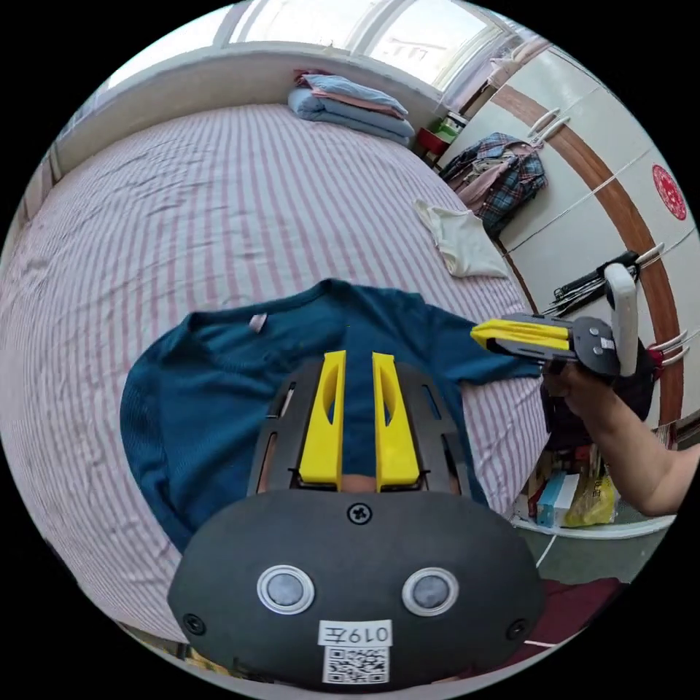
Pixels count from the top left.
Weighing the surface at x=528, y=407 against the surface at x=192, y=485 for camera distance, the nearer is the surface at x=192, y=485.
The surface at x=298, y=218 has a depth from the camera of 45.6 cm.
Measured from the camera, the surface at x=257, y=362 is 33.9 cm away.
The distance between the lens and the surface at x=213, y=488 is 24.8 cm.
